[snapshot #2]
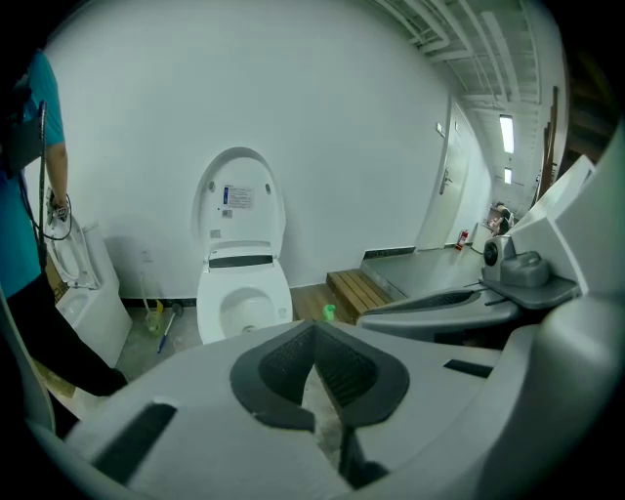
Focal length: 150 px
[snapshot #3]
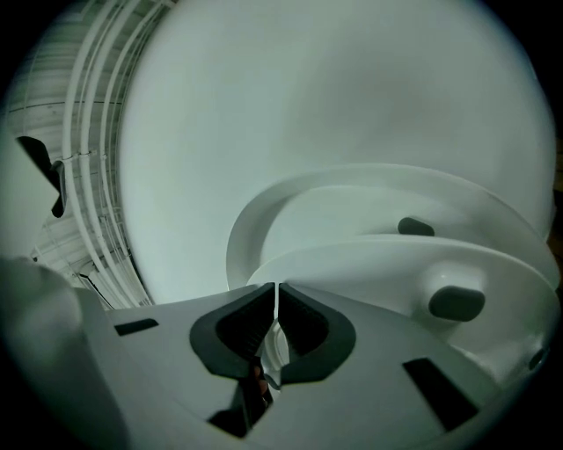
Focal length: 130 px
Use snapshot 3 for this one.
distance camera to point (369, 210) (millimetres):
117
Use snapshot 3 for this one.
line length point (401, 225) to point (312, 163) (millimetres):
110
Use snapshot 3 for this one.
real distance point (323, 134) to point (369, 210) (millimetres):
94
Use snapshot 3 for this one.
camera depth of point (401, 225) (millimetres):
100
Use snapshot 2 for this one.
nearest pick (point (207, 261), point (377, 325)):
point (377, 325)
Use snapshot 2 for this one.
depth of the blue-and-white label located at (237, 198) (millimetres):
622
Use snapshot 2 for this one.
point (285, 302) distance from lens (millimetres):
547
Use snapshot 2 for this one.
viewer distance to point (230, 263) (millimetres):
610
